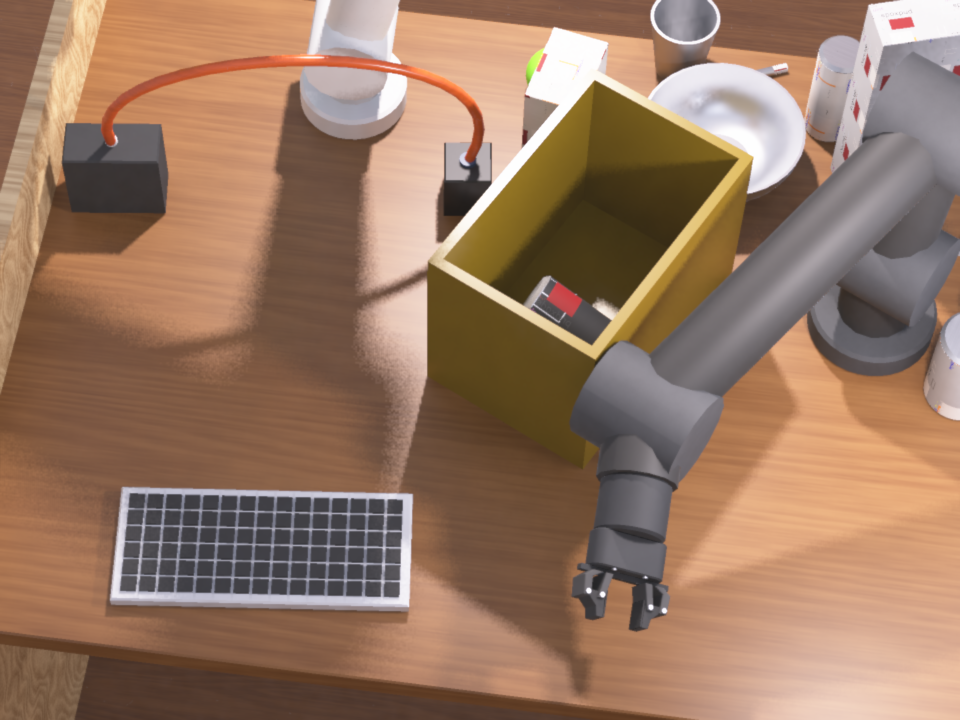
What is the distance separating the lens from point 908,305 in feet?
8.378

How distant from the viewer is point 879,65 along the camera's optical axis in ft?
8.457

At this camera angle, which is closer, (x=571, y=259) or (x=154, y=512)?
(x=154, y=512)

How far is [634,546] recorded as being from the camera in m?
2.392

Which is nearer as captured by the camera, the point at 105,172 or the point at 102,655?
the point at 102,655

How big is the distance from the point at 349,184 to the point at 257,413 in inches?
12.32

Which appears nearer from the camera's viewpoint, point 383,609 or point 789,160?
point 383,609

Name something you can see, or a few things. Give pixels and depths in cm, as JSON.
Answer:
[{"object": "cup", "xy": [682, 33], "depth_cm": 288.7}]

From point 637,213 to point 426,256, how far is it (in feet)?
0.780

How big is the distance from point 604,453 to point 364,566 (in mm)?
289

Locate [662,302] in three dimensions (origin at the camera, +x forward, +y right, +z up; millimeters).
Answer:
(2537, 186, 59)

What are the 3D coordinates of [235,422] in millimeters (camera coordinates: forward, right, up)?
(2631, -259, -66)

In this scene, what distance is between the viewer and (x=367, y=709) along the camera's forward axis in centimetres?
327.4

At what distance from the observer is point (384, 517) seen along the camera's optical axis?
2.559m

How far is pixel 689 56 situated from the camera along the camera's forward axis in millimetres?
2824

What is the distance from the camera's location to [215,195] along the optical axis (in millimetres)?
2785

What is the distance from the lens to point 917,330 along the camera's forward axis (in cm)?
266.8

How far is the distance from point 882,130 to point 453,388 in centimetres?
53.7
